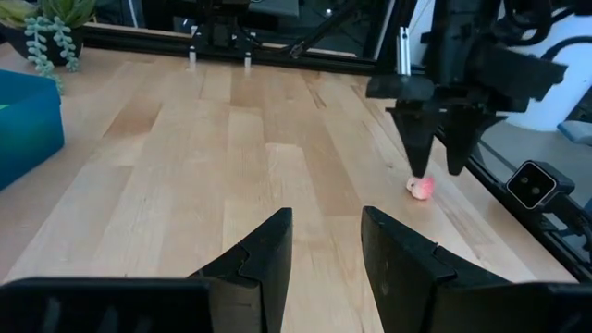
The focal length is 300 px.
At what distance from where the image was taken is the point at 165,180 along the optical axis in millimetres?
300

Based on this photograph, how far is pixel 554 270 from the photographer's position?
0.947 ft

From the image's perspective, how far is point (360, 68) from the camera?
0.680 metres

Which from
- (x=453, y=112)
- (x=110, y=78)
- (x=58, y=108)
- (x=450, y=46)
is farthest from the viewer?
(x=110, y=78)

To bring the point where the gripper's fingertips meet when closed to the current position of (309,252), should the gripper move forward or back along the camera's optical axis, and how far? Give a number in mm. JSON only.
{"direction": "forward", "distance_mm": 148}

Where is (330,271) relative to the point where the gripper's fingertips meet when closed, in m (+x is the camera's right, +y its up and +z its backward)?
(0.016, -0.064, -0.136)

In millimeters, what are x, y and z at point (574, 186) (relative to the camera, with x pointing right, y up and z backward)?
(298, -18, -320)

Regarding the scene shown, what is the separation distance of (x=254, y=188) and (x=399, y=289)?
250 mm

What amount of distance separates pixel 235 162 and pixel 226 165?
0.038ft

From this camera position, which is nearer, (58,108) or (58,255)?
(58,255)

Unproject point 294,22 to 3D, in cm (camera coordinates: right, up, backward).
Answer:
(-1.2, 42.9, -87.1)

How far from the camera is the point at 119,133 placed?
35.3 centimetres

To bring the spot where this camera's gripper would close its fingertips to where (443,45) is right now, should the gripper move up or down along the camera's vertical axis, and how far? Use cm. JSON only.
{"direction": "up", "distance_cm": 13.4}

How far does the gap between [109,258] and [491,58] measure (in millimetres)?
353

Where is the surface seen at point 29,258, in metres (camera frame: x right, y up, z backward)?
(-0.193, -0.063, -0.212)

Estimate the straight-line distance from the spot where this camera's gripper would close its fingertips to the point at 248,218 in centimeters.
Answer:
17.9

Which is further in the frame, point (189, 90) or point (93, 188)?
point (189, 90)

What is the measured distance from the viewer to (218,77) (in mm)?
542

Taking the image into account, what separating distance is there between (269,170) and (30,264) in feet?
0.706

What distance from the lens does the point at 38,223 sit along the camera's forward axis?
0.776 ft

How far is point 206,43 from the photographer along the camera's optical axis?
1.985 feet

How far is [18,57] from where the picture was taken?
470 mm

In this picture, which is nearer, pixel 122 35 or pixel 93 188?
pixel 93 188

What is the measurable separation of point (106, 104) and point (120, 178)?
0.550ft

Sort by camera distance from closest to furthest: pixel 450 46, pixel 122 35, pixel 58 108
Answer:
1. pixel 450 46
2. pixel 58 108
3. pixel 122 35

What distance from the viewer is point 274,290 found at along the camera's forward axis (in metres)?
0.077

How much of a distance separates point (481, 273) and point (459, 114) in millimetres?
314
